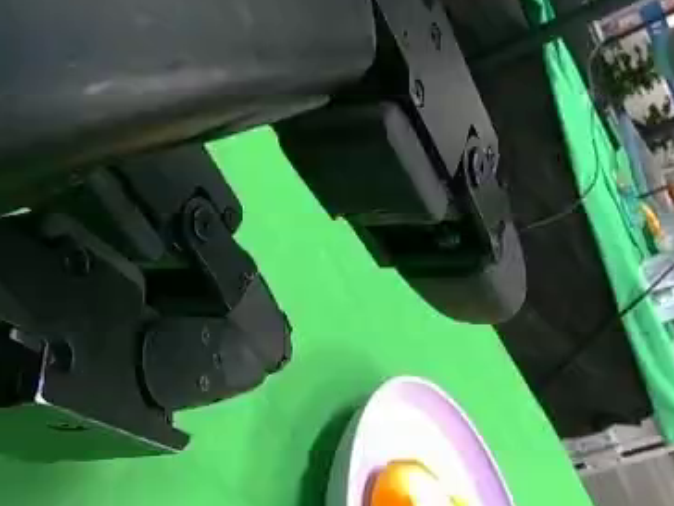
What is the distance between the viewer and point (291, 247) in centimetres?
35.8

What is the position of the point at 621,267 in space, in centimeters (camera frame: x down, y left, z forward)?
(2.1, -39.7, 99.4)

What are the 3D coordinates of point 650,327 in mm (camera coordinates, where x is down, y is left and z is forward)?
(108, -455, 1025)

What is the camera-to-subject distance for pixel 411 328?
0.45 metres

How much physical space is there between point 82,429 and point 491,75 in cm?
81.9

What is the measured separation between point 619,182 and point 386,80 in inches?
42.54

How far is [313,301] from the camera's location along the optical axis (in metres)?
0.36

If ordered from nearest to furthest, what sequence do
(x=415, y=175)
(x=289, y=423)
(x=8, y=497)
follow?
(x=415, y=175) < (x=8, y=497) < (x=289, y=423)

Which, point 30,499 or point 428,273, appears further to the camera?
point 30,499

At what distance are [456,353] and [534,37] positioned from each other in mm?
456

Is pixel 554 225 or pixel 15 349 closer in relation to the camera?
pixel 15 349

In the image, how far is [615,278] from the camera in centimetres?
99.8

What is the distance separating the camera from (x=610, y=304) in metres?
1.02

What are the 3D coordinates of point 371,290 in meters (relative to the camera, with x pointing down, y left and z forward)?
(0.021, -0.020, 0.418)

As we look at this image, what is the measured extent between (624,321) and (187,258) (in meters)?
0.98

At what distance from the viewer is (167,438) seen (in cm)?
13.4

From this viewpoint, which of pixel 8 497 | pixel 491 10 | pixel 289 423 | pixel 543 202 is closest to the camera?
pixel 8 497

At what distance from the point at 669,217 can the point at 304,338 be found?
4.000 ft

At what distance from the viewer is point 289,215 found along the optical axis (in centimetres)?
36.9

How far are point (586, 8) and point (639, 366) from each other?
53.0 centimetres

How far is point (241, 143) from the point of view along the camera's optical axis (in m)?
0.36

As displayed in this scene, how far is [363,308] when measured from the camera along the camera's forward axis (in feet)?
1.31

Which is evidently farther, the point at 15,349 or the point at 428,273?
the point at 428,273
